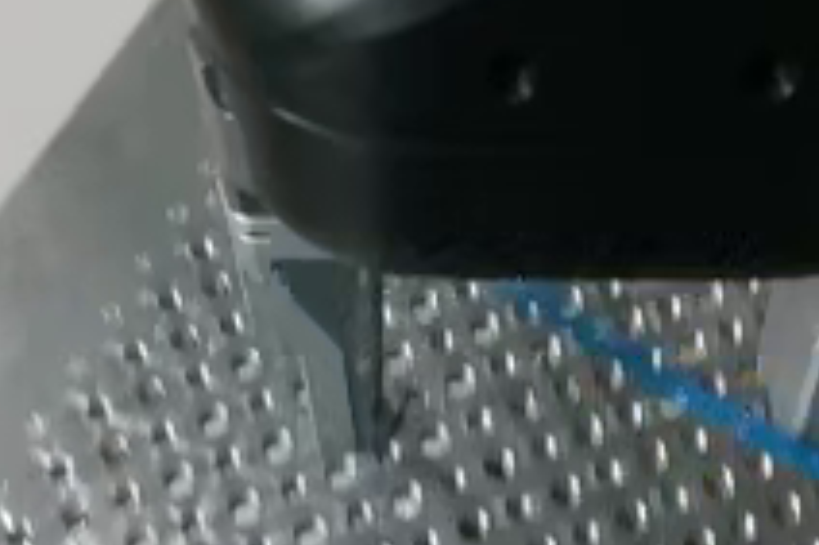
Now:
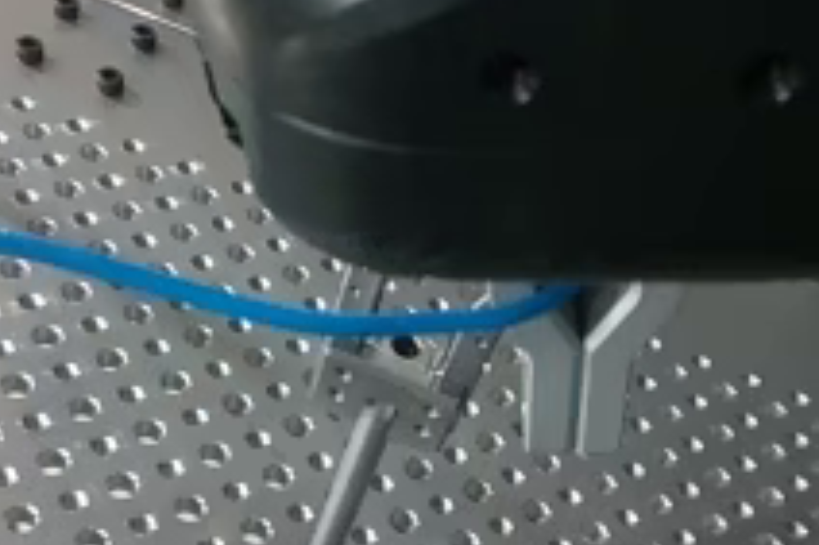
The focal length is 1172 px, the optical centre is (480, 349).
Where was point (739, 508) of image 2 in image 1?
out of view
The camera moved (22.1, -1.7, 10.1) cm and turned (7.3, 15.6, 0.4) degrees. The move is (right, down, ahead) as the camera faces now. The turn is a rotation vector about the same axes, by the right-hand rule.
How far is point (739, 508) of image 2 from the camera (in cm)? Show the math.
Same point in image 1: out of view, so can't triangulate
Depth ~ 40.2 cm
